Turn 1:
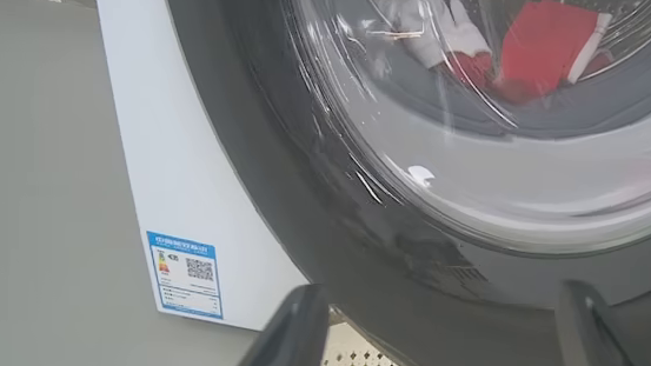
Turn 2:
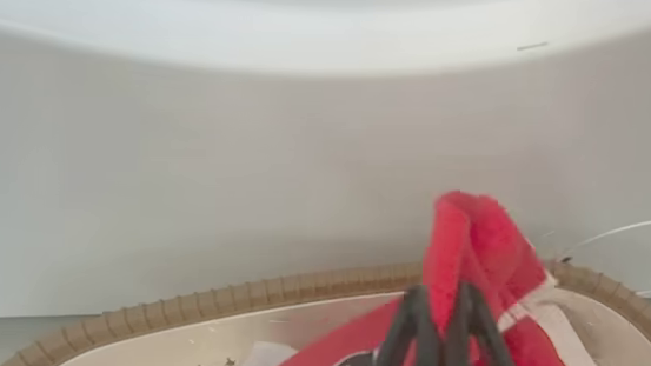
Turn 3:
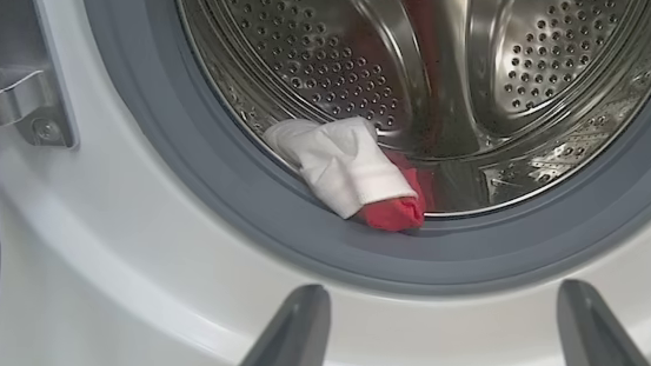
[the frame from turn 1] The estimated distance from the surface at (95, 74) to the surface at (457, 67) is 30 inches.
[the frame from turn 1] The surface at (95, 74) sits 41 inches from the camera.
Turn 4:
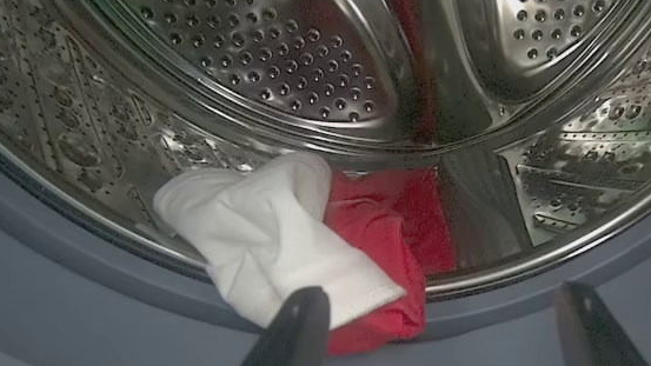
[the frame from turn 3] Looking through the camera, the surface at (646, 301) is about 13 inches away.
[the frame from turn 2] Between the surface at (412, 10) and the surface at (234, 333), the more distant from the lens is the surface at (234, 333).
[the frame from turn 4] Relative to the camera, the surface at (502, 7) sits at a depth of 16 inches.
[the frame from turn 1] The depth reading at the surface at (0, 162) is 35 inches.
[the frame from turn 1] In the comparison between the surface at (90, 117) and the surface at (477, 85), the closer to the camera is the surface at (477, 85).
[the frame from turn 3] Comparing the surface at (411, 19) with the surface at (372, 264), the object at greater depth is the surface at (411, 19).
